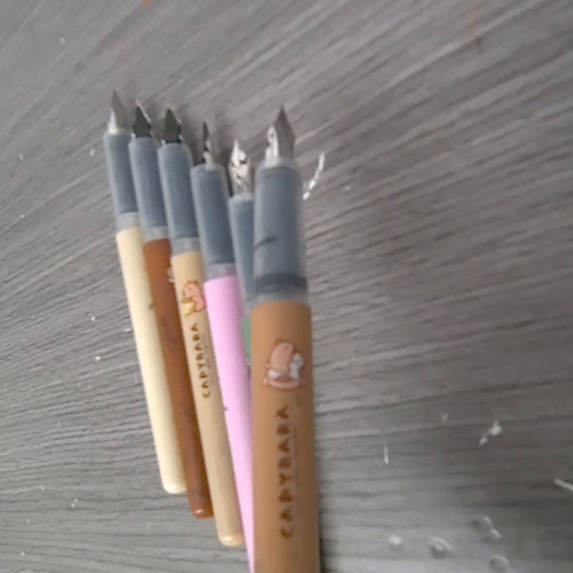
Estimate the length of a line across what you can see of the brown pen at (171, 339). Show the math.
Physical span ≈ 13.1 cm
Endpoints: (136, 105), (198, 517)
Apparent span = √((198 − 136)² + (517 − 105)²) = 417 px
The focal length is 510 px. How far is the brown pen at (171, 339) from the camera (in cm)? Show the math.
Depth = focal length × physical span ÷ apparent span = 510 × 13.1 ÷ 417 = 16.0 cm
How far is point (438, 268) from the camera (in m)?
0.12
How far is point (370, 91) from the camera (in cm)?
12.6
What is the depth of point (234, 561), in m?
0.16
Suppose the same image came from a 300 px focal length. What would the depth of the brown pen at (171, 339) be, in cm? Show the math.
Depth = focal length × physical span ÷ apparent span = 300 × 13.1 ÷ 417 = 9.4 cm
